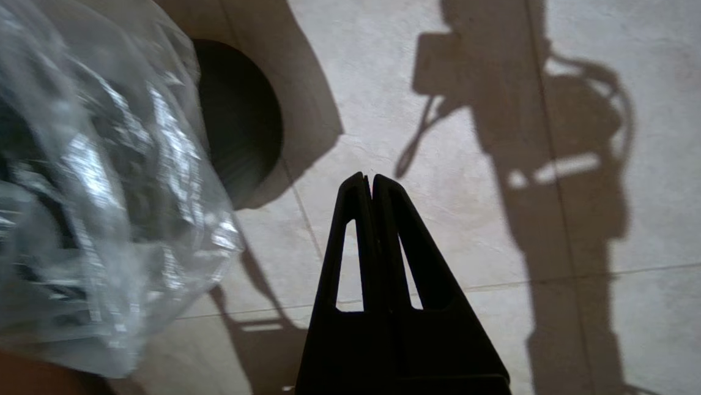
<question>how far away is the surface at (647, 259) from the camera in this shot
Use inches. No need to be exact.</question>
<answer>17 inches</answer>
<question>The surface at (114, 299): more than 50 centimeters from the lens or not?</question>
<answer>Nope</answer>
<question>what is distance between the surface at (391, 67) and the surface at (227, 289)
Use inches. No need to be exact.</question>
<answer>17 inches</answer>
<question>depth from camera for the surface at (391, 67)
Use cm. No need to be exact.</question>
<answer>42 centimeters</answer>
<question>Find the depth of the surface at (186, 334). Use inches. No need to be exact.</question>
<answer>27 inches</answer>
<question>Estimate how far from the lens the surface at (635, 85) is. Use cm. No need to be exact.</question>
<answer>37 centimeters</answer>
